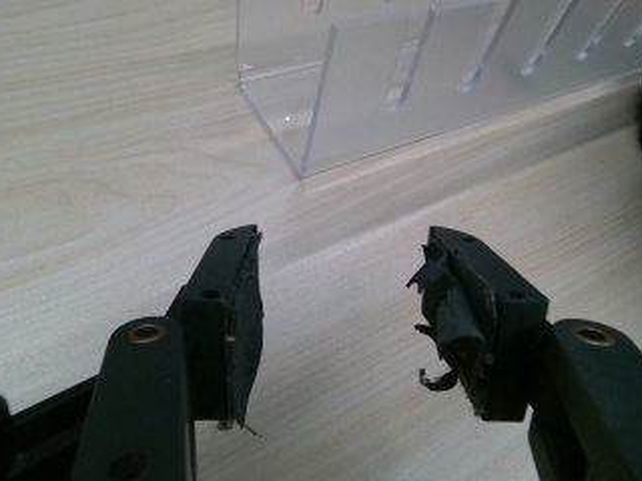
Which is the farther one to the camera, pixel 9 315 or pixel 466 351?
pixel 9 315

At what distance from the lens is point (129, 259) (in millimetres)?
148

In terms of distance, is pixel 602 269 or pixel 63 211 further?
pixel 602 269

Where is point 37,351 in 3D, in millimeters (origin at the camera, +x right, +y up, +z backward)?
(-86, -34, -127)

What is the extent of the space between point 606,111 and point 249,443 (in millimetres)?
261

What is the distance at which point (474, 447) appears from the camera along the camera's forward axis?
5.39 inches

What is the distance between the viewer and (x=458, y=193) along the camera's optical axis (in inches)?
7.68

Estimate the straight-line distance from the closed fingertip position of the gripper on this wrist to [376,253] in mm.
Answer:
58

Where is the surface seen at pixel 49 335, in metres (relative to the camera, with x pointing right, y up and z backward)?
(-0.084, -0.029, -0.130)

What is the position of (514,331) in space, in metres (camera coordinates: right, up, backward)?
(0.033, -0.016, -0.075)

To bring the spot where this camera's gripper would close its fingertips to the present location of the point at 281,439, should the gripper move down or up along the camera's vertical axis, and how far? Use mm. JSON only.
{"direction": "down", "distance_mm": 52}

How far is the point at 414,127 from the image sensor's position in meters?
0.20

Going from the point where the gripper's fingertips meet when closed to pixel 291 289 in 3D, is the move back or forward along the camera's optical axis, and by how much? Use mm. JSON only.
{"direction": "forward", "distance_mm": 42}

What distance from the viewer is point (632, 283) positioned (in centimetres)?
18.6

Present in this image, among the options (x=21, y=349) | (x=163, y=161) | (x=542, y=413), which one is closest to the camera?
(x=542, y=413)

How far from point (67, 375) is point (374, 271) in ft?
0.35

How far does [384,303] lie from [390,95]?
0.08 m

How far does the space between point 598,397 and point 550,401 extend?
16 millimetres

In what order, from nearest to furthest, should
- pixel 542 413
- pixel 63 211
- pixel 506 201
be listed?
pixel 542 413, pixel 63 211, pixel 506 201

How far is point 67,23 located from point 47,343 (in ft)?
0.55

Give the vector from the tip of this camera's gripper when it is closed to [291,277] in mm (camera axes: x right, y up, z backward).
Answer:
(-17, -7, -44)

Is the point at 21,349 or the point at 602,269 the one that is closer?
the point at 21,349

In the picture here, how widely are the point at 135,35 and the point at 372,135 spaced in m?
0.13

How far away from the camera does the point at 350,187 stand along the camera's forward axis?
185 mm

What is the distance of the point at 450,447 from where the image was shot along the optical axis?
13.6cm

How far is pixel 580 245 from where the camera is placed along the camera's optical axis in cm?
19.2

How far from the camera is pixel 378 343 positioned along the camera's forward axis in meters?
0.15
